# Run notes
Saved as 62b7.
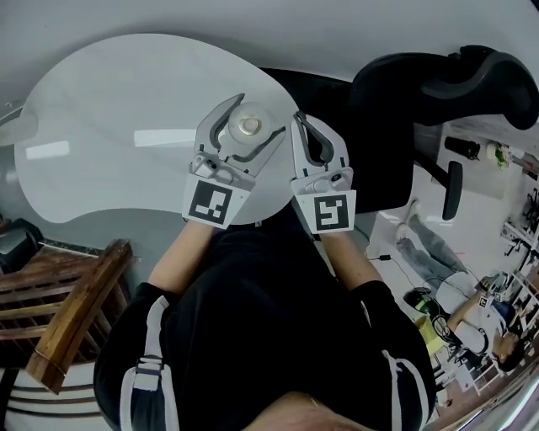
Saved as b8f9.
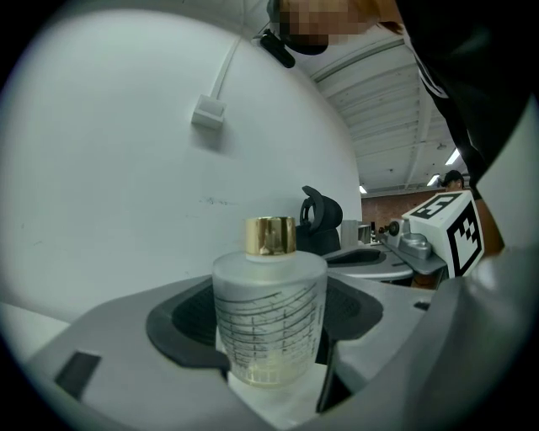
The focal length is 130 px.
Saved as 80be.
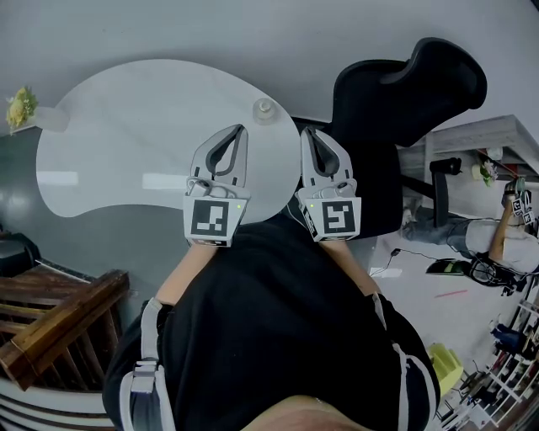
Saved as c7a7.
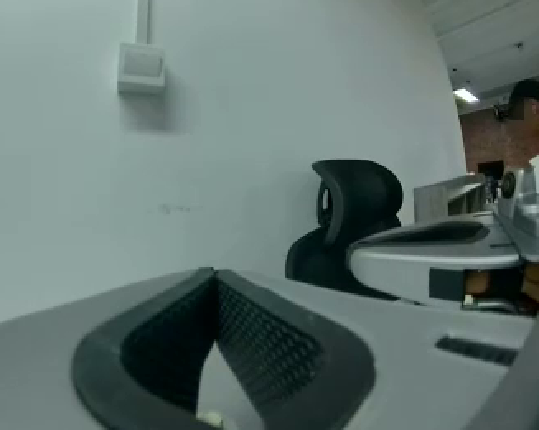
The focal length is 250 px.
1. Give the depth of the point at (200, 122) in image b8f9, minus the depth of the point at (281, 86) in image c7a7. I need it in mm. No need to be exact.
-319
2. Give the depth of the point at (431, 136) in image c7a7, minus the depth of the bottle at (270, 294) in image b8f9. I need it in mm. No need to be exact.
1089
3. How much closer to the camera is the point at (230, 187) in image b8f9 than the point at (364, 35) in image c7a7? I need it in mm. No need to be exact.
490
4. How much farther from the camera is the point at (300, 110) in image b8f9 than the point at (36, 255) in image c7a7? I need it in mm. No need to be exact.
249
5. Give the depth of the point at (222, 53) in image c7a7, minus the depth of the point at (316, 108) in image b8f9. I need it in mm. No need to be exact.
-242
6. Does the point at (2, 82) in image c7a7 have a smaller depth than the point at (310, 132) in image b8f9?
yes
